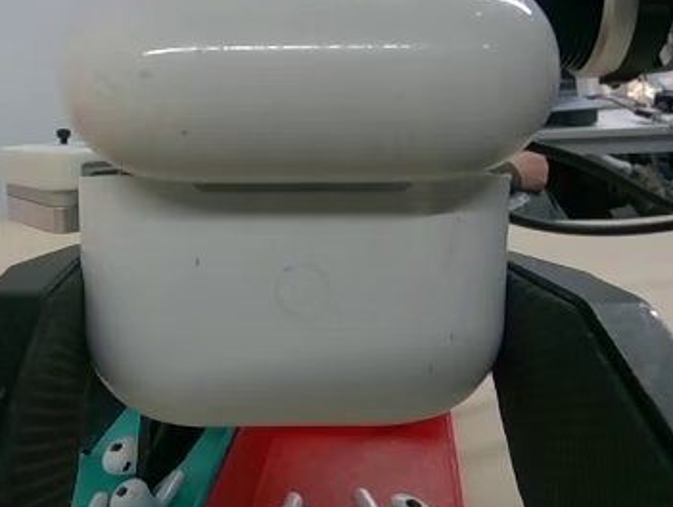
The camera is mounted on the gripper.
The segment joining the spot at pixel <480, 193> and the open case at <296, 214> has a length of 2.0 centimetres.
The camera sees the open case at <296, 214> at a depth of 8.1 centimetres.
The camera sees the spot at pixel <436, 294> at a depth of 8.4 centimetres.
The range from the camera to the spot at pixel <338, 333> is 8.3 centimetres.
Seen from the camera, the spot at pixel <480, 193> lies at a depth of 8.4 centimetres.
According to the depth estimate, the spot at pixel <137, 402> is 8.5 centimetres from the camera.
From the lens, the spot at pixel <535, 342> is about 8.7 centimetres away.
